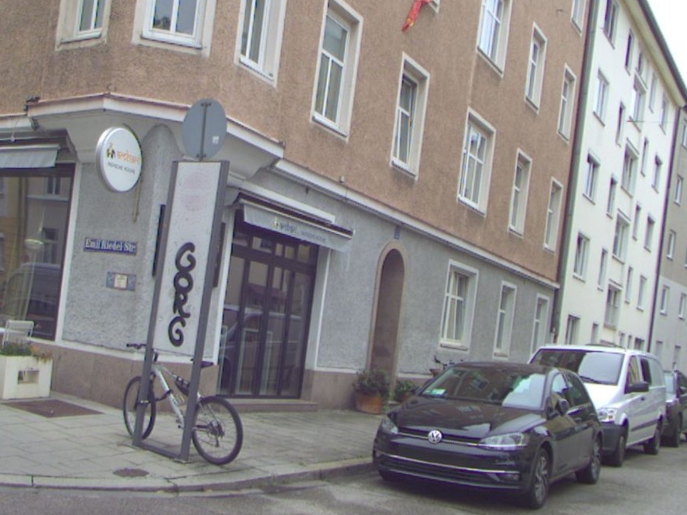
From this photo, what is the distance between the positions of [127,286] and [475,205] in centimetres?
1188

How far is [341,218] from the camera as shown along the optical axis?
47.0 feet

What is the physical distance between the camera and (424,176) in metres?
17.4

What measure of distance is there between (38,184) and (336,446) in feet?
20.9

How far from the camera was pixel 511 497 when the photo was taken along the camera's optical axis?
8684 millimetres

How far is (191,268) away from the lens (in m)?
7.85

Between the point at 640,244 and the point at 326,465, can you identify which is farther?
the point at 640,244

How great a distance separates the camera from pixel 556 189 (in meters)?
26.3

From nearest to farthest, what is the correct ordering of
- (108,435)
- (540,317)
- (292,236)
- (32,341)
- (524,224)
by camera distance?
(108,435) < (32,341) < (292,236) < (524,224) < (540,317)

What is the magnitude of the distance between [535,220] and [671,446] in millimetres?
8071

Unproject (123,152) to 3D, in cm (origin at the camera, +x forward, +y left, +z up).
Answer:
(977, 279, 128)

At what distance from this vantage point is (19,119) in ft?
37.1

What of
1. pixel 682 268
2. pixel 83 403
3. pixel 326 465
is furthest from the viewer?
pixel 682 268

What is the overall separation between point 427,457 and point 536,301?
17.4m

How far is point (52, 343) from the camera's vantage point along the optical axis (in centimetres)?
1070

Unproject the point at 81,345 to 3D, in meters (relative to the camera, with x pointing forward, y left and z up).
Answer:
(10.44, 3.63, -1.17)

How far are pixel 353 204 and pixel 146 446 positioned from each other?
7.75m

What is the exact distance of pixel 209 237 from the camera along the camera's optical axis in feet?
25.7

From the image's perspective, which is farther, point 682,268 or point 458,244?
point 682,268

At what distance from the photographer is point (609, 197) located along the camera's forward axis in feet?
104

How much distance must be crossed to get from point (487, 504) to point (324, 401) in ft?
20.3

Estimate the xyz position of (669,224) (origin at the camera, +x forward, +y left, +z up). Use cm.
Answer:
(4234, -1599, 143)

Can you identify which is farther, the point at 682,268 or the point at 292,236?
the point at 682,268
